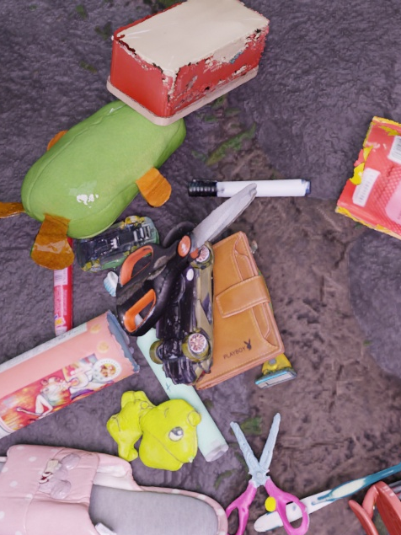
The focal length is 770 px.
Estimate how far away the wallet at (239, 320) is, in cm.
76.6
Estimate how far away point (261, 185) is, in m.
0.808
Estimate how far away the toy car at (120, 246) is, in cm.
81.1
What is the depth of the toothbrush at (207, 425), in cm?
77.9
